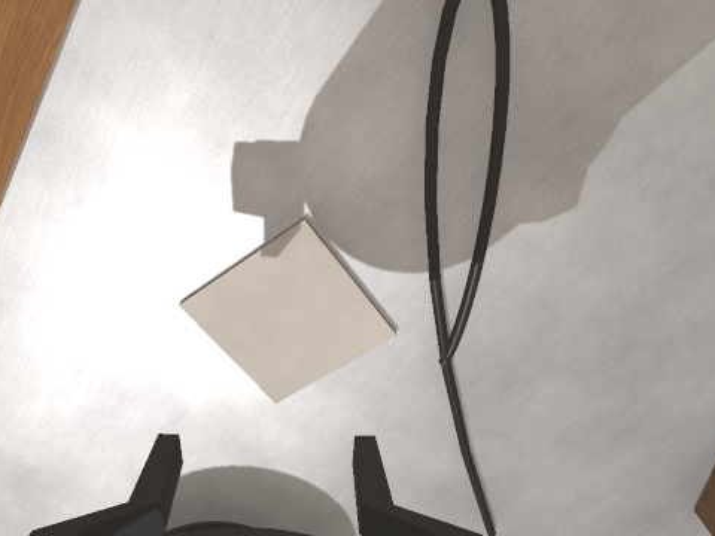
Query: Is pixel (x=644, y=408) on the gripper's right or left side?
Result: right
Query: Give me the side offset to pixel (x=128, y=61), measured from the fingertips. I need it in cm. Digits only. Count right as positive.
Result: -4.6
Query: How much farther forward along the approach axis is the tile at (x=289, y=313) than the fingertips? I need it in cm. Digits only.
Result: 6.8
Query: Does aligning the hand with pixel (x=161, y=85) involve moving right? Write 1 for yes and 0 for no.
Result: 0
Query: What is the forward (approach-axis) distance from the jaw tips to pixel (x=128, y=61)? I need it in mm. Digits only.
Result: 73
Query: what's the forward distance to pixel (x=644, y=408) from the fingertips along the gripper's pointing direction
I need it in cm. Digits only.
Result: 6.6
